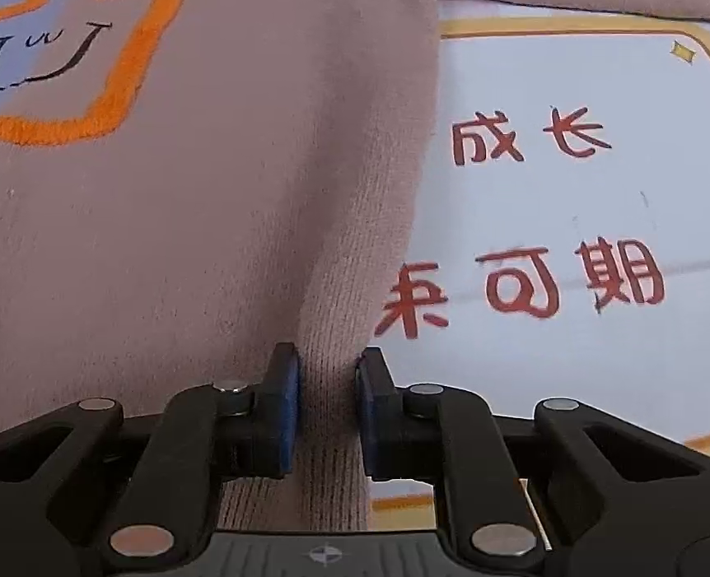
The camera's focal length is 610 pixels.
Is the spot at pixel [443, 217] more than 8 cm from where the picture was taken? Yes
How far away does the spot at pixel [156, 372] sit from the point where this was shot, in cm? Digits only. 15.3
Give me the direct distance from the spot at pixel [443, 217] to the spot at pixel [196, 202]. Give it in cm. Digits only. 8.2
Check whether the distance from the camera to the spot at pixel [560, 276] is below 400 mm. Yes
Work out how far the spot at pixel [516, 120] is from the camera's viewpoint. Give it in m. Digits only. 0.226
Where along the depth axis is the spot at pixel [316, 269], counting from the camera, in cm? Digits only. 16.4
